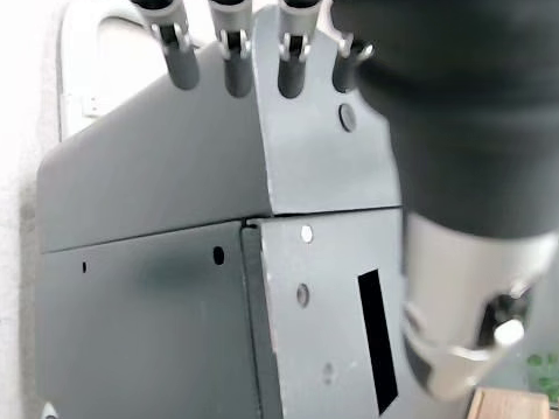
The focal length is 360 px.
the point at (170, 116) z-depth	27.1 centimetres
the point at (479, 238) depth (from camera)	7.2 centimetres
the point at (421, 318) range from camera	9.0 centimetres
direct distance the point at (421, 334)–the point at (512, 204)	4.3 centimetres
